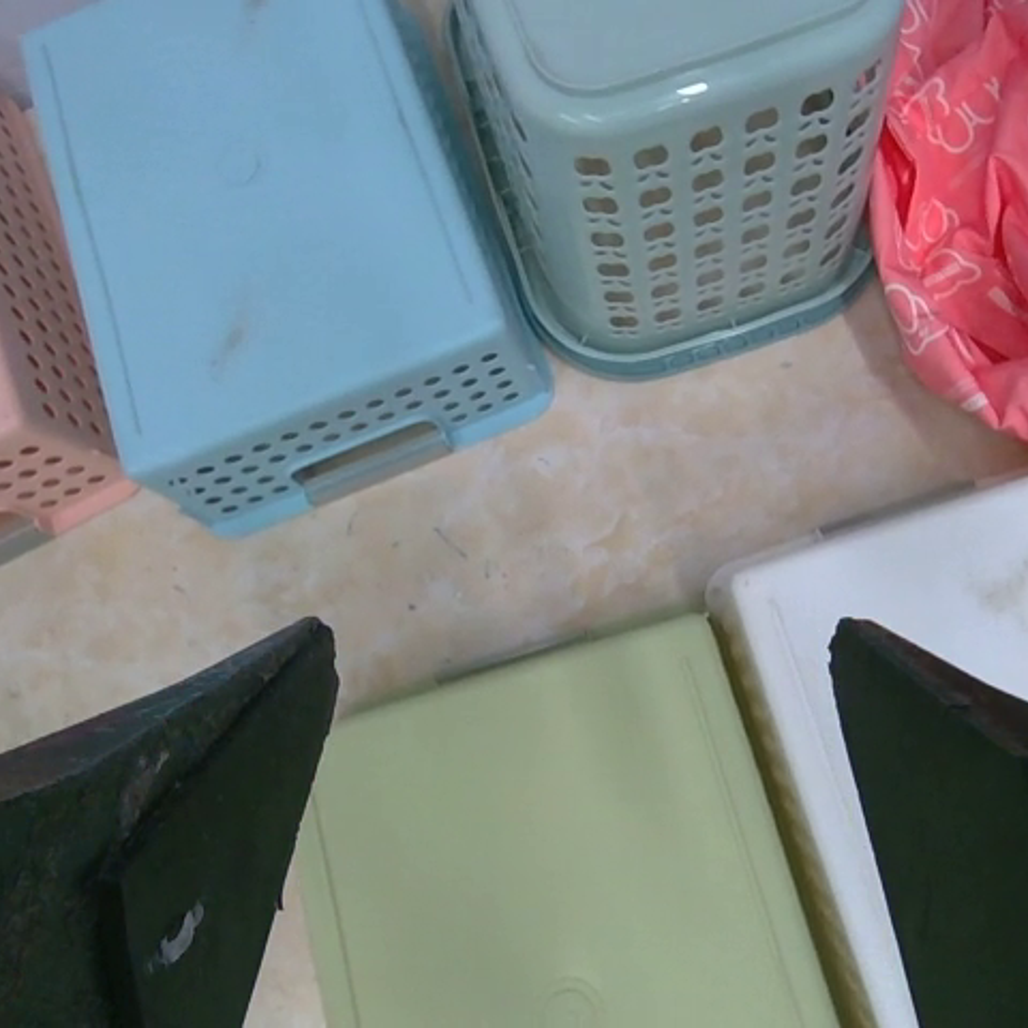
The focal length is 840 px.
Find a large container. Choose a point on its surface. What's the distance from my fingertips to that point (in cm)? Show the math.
Where the fingertips would meet: at (587, 635), depth ~ 14.9 cm
Large container: at (311, 330), depth ~ 38.5 cm
Ahead = object depth - fingertip depth = 38.5 - 14.9 = 23.6 cm
Right of the fingertips ~ -13.3 cm
Down from the fingertips ~ -10.8 cm
Straight-line distance = sqrt(ahead**2 + right**2 + down**2) = sqrt(23.6**2 + (-13.3)**2 + (-10.8)**2) = 29.2 cm
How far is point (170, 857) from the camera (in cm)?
9.0
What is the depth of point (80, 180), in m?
0.417
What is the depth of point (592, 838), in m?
0.328
